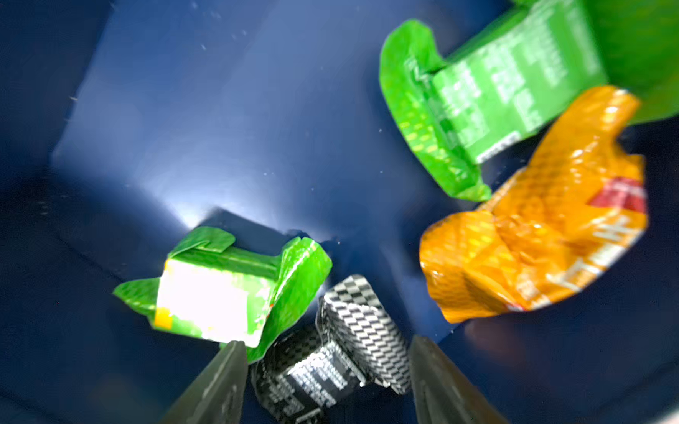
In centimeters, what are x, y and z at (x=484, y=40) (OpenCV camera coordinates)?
(4.1, -4.5, 7.4)

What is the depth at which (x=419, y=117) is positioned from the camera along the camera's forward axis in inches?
3.20

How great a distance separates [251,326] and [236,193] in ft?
0.166

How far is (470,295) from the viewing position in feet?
0.334

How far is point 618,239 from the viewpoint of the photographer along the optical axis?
8.4cm

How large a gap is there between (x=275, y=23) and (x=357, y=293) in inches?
3.78

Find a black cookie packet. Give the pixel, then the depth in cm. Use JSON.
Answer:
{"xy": [364, 323], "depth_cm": 10.5}

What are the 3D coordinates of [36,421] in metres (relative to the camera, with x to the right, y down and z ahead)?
(-0.088, 0.057, 0.071)

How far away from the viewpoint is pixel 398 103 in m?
0.079

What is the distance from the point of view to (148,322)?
111 mm

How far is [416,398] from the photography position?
87 mm

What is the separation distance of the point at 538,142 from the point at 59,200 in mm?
188

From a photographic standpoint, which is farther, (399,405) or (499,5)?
(399,405)

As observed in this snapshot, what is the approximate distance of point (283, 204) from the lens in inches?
4.24

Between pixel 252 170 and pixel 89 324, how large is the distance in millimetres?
84

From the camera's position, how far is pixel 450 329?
0.132 meters

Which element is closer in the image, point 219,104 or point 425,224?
point 219,104

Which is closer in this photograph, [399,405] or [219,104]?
[219,104]
